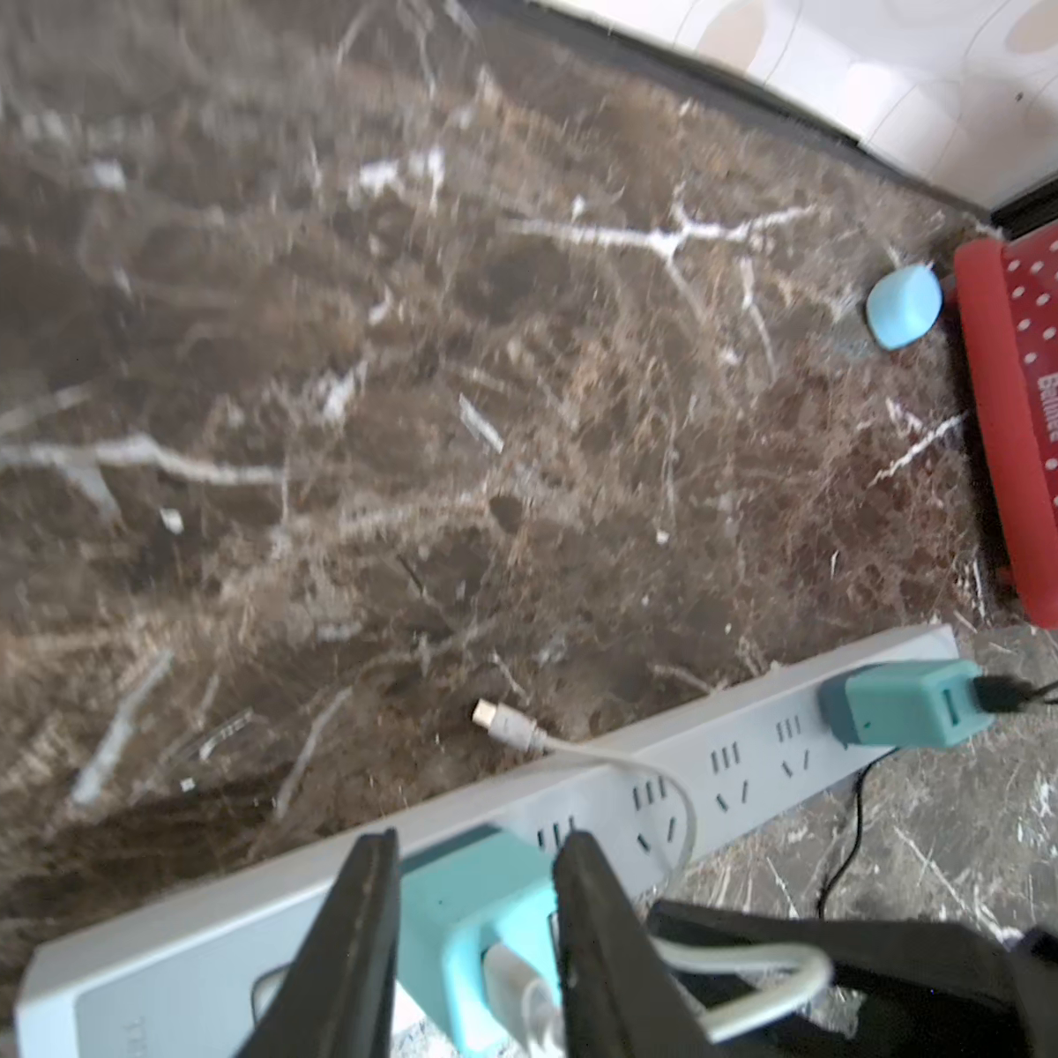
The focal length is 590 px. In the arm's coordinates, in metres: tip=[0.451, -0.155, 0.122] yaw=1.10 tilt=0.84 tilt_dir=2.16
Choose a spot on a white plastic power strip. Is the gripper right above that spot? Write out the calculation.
White plastic power strip: at (142, 986)
Spot straight below the gripper: (309, 773)
Error right in the image ~ -0.042 m
Error up in the image ~ -0.036 m
Image right, in the arm's axes = (cos(yaw), sin(yaw)) = (cos(1.10), sin(1.10)) = (0.454, 0.891)
Image up, in the arm's axes = (-sin(yaw), cos(yaw)) = (-0.891, 0.454)
Move = error right * image right + error up * image up = -0.042 * (0.454, 0.891) + (-0.036) * (-0.891, 0.454) = (0.013, -0.054) m
New position = tip + move = (0.451, -0.155) + (0.013, -0.054) = (0.464, -0.209) m
Length of the move = sqrt(0.013**2 + (-0.054)**2) = 0.056 m
Lined up (within 0.02 m)? 0.056 >= 0.02, so no
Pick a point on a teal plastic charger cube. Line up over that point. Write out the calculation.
Teal plastic charger cube: at (900, 703)
Spot straight below the gripper: (309, 773)
Error right in the image ~ 0.216 m
Error up in the image ~ 0.018 m
Image right, in the arm's axes = (cos(yaw), sin(yaw)) = (cos(1.10), sin(1.10)) = (0.454, 0.891)
Image up, in the arm's axes = (-sin(yaw), cos(yaw)) = (-0.891, 0.454)
Move = error right * image right + error up * image up = 0.216 * (0.454, 0.891) + 0.018 * (-0.891, 0.454) = (0.082, 0.201) m
New position = tip + move = (0.451, -0.155) + (0.082, 0.201) = (0.533, 0.046) m
Length of the move = sqrt(0.082**2 + 0.201**2) = 0.217 m
Lined up before the move (within 0.02 m)? 0.217 >= 0.02, so no
